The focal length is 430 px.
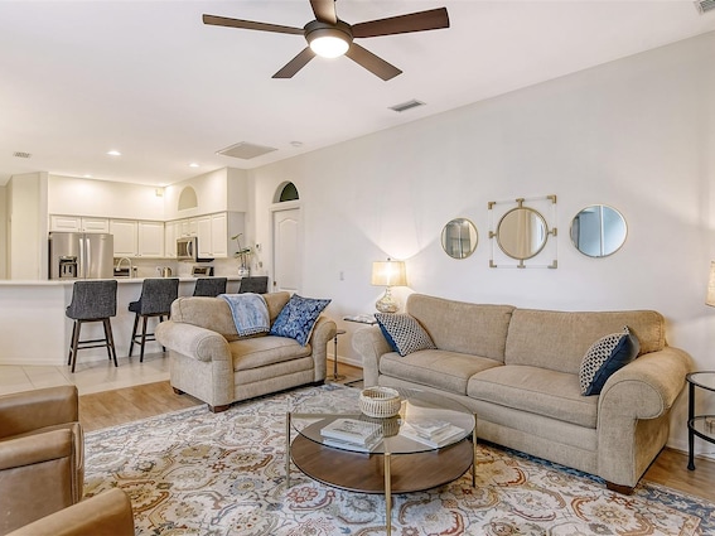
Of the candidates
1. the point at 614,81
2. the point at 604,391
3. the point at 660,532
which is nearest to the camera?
the point at 660,532

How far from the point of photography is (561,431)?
255cm

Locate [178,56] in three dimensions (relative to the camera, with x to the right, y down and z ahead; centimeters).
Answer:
(-129, -152, 307)

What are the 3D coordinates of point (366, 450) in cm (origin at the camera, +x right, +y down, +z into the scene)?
(4, 86, 202)

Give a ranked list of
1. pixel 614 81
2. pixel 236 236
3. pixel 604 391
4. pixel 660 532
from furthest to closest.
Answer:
pixel 236 236 > pixel 614 81 > pixel 604 391 > pixel 660 532

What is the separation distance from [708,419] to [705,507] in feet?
2.35

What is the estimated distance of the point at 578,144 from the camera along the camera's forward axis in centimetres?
338

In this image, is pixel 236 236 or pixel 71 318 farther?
pixel 236 236

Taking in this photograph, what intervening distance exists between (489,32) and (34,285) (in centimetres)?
547

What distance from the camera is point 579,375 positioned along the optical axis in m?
2.79

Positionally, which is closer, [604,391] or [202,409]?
[604,391]

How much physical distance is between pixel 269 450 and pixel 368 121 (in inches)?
132

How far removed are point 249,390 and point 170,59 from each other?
106 inches

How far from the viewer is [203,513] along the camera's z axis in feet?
7.01

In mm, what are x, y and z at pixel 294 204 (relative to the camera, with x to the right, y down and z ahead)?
(-892, -893, 6055)

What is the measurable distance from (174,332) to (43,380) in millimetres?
1895

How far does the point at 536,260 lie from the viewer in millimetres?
3643

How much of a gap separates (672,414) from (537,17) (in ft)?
9.02

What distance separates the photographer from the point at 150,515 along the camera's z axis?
2.12 m

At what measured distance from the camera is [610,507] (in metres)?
2.21

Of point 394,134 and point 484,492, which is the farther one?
point 394,134

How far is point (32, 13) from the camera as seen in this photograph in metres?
2.54

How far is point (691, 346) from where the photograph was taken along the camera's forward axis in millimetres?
2883
